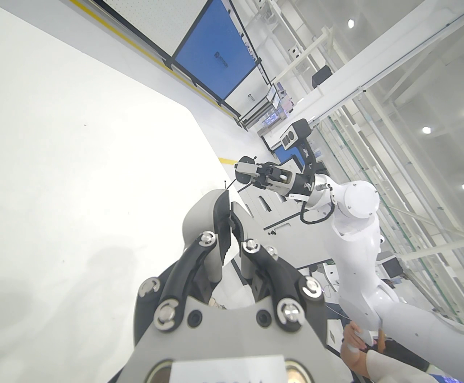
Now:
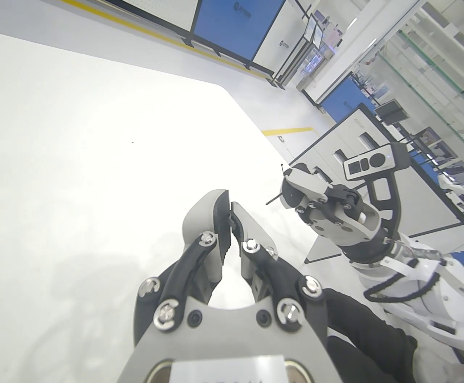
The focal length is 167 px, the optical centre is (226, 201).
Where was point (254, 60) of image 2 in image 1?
[226, 100]
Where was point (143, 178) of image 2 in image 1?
[91, 155]
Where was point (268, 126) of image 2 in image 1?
[227, 156]
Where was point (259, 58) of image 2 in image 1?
[230, 100]
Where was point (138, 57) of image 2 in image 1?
[115, 59]
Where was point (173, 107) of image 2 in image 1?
[137, 109]
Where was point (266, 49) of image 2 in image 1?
[236, 95]
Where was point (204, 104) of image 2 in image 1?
[167, 117]
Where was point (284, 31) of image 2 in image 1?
[253, 87]
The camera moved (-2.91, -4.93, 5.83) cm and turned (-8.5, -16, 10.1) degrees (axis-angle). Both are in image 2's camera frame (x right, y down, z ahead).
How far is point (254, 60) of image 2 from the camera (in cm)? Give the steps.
Same point in image 1: (226, 100)
Lens distortion: small
Without the rotation = (226, 100) rotated by (8.5, 16, -10.1) degrees = (253, 57)
Disparity in y = 57 - 60 = -3 px, too small to triangulate
Depth: about 266.2 cm
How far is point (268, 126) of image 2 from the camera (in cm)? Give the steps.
Same point in image 1: (227, 156)
Lens distortion: small
Without the rotation = (227, 156) rotated by (8.5, 16, -10.1) degrees = (265, 122)
Disparity in y = 122 - 126 = -4 px, too small to triangulate
Depth: about 205.6 cm
